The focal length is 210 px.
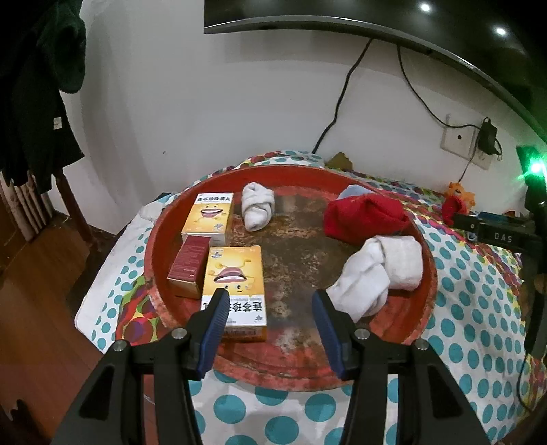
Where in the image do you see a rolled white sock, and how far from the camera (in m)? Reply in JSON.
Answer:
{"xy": [257, 209], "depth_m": 0.254}

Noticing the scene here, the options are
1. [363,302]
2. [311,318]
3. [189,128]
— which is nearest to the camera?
[363,302]

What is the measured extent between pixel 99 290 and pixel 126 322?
0.289 meters

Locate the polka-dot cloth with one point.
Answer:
(478, 301)

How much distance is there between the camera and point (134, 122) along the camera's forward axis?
19.57 inches

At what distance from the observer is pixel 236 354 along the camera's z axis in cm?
14.8

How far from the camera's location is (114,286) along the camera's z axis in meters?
0.350

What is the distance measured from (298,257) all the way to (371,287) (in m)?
0.099

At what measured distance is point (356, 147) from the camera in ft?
1.306

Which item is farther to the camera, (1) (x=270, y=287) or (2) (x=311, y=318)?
(1) (x=270, y=287)

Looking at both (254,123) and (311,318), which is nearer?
(311,318)

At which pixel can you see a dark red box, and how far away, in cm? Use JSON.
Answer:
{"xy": [188, 265], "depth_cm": 18.0}

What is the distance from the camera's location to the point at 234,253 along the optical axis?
0.193 metres

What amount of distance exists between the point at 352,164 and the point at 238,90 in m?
0.306

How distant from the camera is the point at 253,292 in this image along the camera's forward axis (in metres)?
0.161

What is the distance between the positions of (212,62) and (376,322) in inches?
22.18

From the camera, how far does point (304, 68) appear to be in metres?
0.320

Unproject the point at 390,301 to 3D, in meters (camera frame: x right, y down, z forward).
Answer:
(0.124, 0.067, 0.183)

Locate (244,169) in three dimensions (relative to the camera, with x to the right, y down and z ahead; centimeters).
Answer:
(-4.1, -10.6, 32.2)

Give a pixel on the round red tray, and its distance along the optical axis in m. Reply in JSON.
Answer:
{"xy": [160, 236], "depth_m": 0.208}

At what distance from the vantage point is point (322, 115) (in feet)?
1.239
